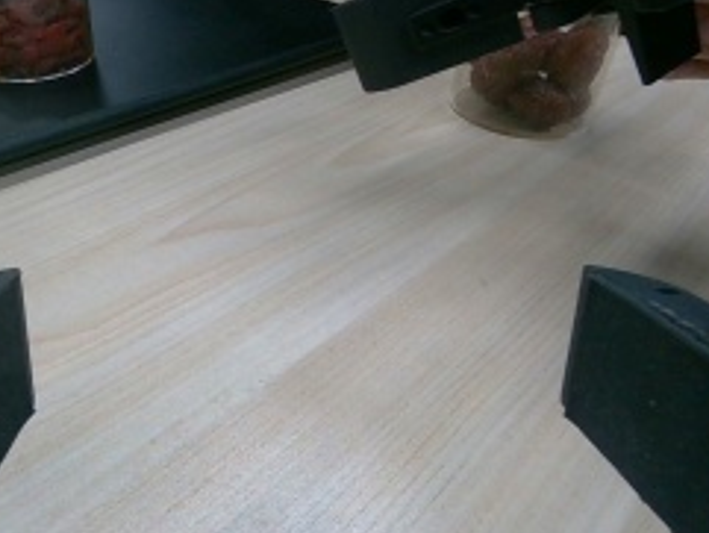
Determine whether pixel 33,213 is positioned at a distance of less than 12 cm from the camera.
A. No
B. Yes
A
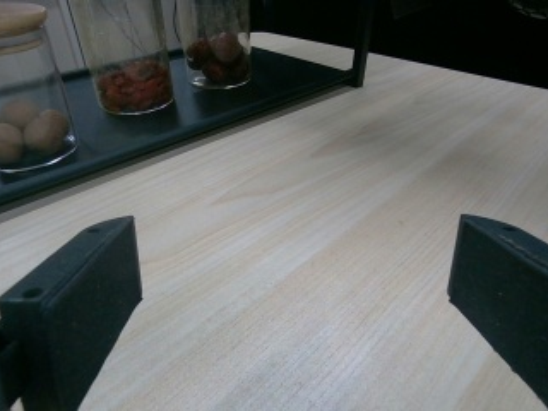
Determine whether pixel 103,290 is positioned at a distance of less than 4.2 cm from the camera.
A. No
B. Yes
A
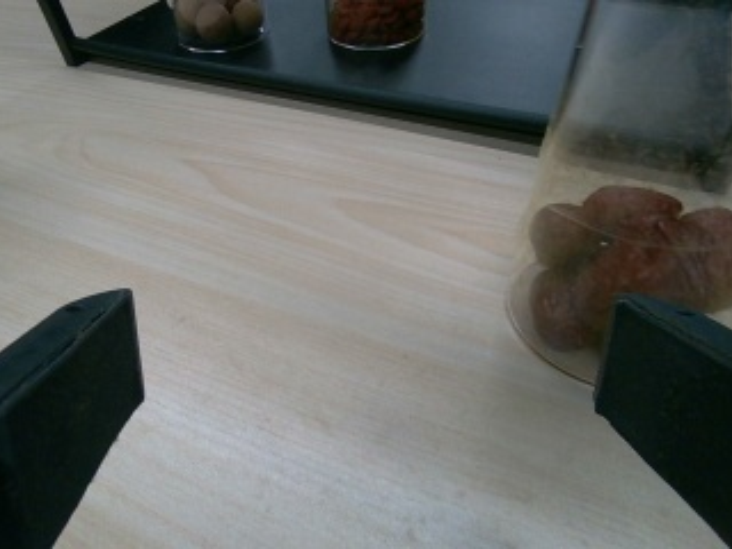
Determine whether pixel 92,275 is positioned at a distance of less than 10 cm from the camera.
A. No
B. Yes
A
